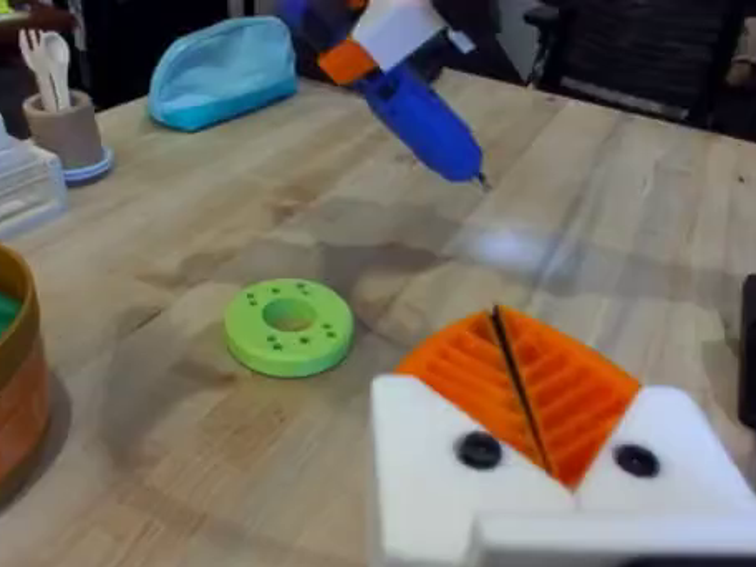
Q: Does the green disc fit in 10 cm of space side to side? Yes or no?
A: yes
Q: What is the distance between the camera and the green disc, in centimeters?
A: 43.4
